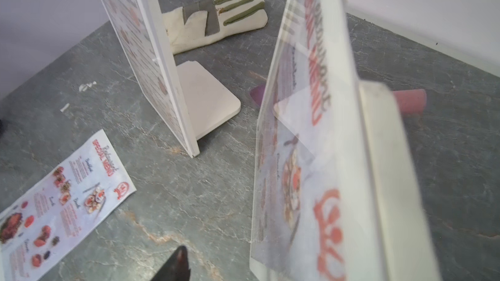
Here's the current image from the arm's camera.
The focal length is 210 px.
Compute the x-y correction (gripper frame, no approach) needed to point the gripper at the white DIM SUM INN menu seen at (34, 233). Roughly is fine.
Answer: 305 millimetres left, then 151 millimetres down
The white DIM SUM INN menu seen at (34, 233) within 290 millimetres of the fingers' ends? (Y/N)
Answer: N
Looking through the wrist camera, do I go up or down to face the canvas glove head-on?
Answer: Up
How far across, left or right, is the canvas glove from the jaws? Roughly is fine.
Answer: 36 millimetres left
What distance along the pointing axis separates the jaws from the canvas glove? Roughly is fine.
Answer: Approximately 401 millimetres
